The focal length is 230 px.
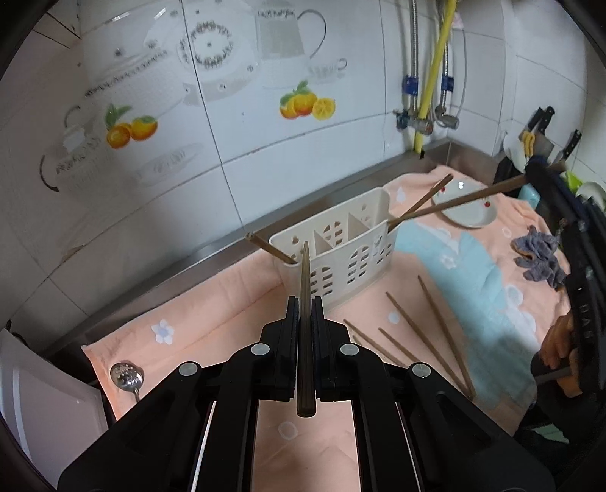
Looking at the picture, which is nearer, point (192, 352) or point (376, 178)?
point (192, 352)

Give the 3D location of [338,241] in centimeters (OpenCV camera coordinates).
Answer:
(5.2, -0.5, 36.4)

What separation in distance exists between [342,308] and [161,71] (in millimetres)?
417

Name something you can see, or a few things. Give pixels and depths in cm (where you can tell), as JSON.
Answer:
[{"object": "white slotted utensil caddy", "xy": [337, 246]}, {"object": "spoon", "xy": [127, 377], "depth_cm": 26.1}, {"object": "peach towel", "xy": [227, 314], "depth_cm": 35.7}]

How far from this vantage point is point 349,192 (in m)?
0.421

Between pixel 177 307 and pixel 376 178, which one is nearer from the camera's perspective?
pixel 177 307

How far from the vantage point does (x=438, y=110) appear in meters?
0.429

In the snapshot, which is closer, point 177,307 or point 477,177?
point 177,307

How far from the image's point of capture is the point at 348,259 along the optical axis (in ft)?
0.965

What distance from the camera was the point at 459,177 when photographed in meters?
0.527

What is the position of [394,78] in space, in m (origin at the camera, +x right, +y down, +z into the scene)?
(0.177, -0.328, 0.349)

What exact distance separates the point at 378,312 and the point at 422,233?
0.219 m

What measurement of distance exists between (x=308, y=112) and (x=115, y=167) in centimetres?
27.6

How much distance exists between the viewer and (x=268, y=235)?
361mm

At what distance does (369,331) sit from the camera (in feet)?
1.081

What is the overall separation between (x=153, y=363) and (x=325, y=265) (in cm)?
34.2

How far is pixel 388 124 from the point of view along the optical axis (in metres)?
0.414

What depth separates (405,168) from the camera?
0.485 m
